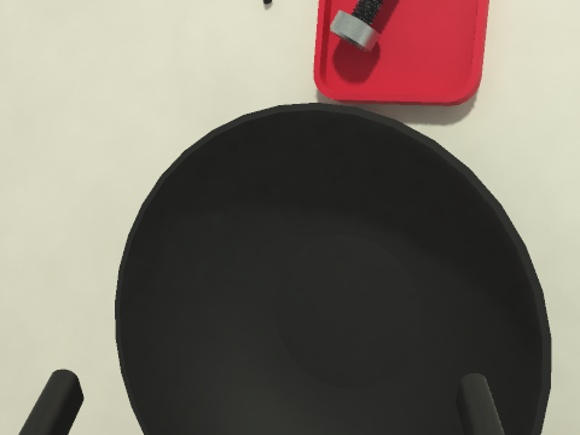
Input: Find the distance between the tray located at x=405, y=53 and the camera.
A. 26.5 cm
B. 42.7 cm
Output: A. 26.5 cm
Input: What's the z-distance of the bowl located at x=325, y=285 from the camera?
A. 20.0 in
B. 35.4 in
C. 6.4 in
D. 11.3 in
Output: D. 11.3 in
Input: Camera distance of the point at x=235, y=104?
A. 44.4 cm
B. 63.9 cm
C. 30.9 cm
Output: C. 30.9 cm
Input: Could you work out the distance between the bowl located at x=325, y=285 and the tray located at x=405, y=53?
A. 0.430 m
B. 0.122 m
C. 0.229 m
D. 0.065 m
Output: B. 0.122 m
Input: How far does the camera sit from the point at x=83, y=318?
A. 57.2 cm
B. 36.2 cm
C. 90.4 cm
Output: B. 36.2 cm
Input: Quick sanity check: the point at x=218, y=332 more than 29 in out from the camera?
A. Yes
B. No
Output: B. No
